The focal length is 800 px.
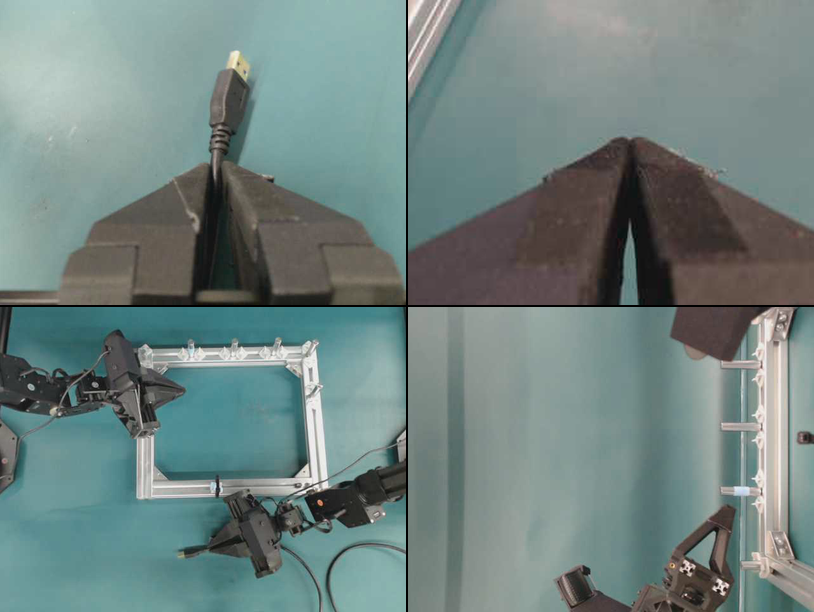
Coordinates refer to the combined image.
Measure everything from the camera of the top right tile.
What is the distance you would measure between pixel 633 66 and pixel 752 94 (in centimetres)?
4.4

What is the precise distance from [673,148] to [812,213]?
0.166 feet

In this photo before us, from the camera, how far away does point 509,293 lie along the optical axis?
76 mm

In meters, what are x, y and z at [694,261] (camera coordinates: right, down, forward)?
(0.008, 0.011, 0.080)

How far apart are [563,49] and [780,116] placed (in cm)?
8.2

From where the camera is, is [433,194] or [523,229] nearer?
[523,229]

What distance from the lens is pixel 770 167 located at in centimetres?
27.3

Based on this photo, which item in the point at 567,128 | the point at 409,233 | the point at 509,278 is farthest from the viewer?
the point at 567,128

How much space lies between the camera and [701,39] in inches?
11.73

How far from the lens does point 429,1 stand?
0.887ft

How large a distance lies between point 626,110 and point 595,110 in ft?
0.036

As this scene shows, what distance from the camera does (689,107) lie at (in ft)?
0.929

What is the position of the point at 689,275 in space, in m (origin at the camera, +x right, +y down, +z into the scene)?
(0.008, 0.012, 0.078)

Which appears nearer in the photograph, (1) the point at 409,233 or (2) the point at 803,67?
(1) the point at 409,233

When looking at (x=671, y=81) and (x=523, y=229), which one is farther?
(x=671, y=81)

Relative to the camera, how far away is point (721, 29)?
0.301 metres

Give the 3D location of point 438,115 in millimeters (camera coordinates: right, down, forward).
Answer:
(-59, -13, 276)

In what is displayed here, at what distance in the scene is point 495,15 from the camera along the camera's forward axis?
0.298 metres

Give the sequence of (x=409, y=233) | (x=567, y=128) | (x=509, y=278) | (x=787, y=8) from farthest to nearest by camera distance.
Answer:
(x=787, y=8) > (x=567, y=128) > (x=409, y=233) > (x=509, y=278)

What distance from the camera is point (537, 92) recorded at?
0.927 ft

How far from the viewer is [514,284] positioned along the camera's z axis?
0.077 m

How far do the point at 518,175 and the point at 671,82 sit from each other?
2.60 inches

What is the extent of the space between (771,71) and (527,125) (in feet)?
0.300
